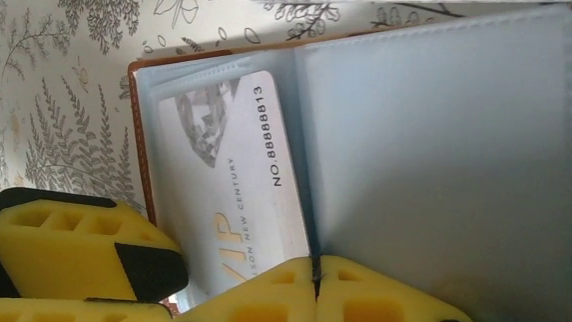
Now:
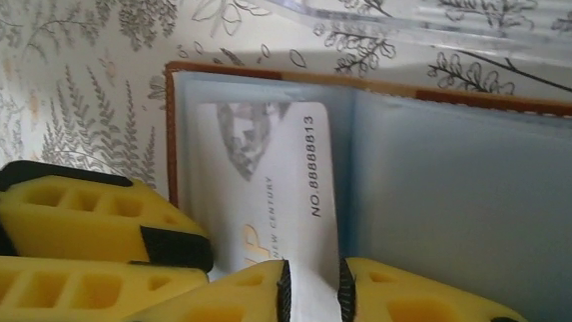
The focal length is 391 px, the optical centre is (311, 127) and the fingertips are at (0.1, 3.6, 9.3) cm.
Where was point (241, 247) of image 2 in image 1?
[214, 238]
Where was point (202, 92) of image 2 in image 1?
[162, 86]
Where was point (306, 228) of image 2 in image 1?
[271, 201]
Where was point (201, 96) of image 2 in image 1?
[161, 91]
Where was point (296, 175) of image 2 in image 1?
[255, 149]
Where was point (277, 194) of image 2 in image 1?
[239, 173]
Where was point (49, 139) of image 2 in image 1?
[31, 156]
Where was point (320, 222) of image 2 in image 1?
[282, 191]
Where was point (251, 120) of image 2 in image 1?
[207, 104]
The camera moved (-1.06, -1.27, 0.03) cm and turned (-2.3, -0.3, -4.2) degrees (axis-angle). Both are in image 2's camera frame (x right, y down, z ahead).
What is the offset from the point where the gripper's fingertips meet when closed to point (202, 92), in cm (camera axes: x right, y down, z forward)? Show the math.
In image 1: (162, 86)
Lens distortion: small
With the camera's turn undone = (162, 86) rotated by (2.3, 0.3, 4.2) degrees = (168, 59)
Shift in x = 168 − 202 = -34 px
Pixels from centre = 168 − 311 = -143 px
Depth = (focal length × move right − pixels from centre × move ahead) ÷ shift = (391 × (-1.06) − (-143) × 0.03) ÷ (-34) = (-414.46 − (-4.29)) ÷ (-34) = -410.17 ÷ (-34) = 12.1 cm
Right of the camera = (x − centre x) × depth ÷ focal length = (202 − 311) × 12.1 ÷ 391 = -3.4 cm
Down from the camera = (y − centre y) × depth ÷ focal length = (92 − 127) × 12.1 ÷ 391 = -1.1 cm
Offset = (right, down, depth) − fingertips = (-3.4, -1.1, 12.1) − (0.1, 3.6, 9.3) = (-3.5, -4.7, 2.8) cm
If I closed now, would that point be between the fingertips? no
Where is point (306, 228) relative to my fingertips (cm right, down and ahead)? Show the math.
In image 1: (271, 201)
Lens distortion: small
With the camera's turn undone = (271, 201) rotated by (2.3, 0.3, 4.2) degrees = (269, 182)
Shift in y = 182 − 228 = -46 px
Pixels from centre = 182 − 127 = 55 px
Depth = (focal length × move down − pixels from centre × move ahead) ÷ shift = (391 × (-1.27) − 55 × 0.03) ÷ (-46) = (-496.57 − 1.65) ÷ (-46) = -498.22 ÷ (-46) = 10.8 cm
Right of the camera = (x − centre x) × depth ÷ focal length = (306 − 311) × 10.8 ÷ 391 = -0.1 cm
Down from the camera = (y − centre y) × depth ÷ focal length = (228 − 127) × 10.8 ÷ 391 = 2.8 cm
Offset = (right, down, depth) − fingertips = (-0.1, 2.8, 10.8) − (0.1, 3.6, 9.3) = (-0.2, -0.8, 1.5) cm
If I closed now, would that point be between the fingertips? no
